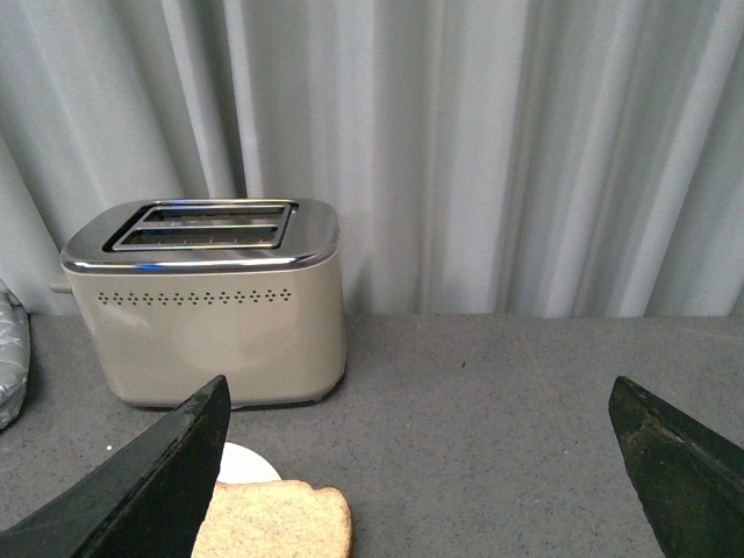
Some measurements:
| the toaster left-right relation to gripper | left |
| horizontal and vertical gripper correction for the bread | left: 0.076 meters, down: 0.258 meters |
